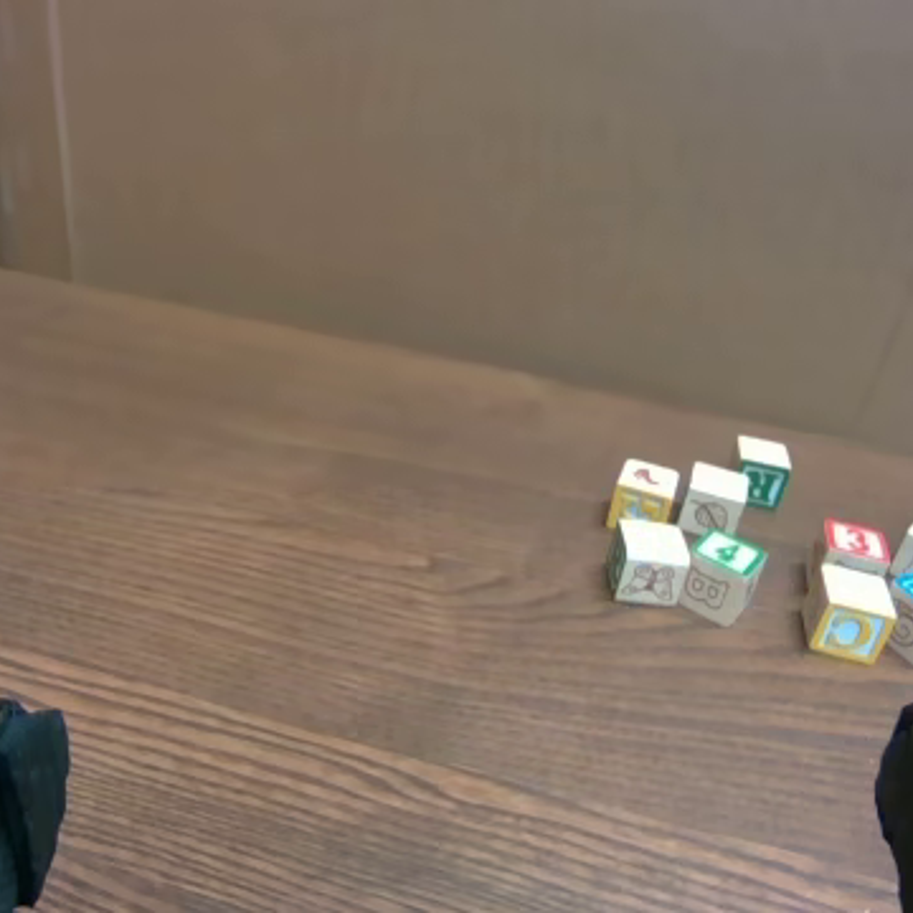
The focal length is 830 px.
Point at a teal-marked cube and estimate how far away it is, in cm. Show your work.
Position in the image: (762, 455)
Edge pixels: (763, 440), (763, 508)
Size in pixels = 508 - 440 = 68 px
True size: about 4.1 cm
Depth = focal length * true size / size in pixels = 830 * 4.1 / 68 = 50.0 cm
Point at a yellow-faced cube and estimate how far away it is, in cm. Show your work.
Position in the image: (848, 612)
Edge pixels: (839, 655), (860, 571)
Size in pixels = sqrt((860 - 839)^2 + (655 - 571)^2) = 87 px
True size: about 4.1 cm
Depth = focal length * true size / size in pixels = 830 * 4.1 / 87 = 39.1 cm
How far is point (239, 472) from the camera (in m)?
0.460
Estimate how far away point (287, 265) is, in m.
0.681
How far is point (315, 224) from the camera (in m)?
0.658
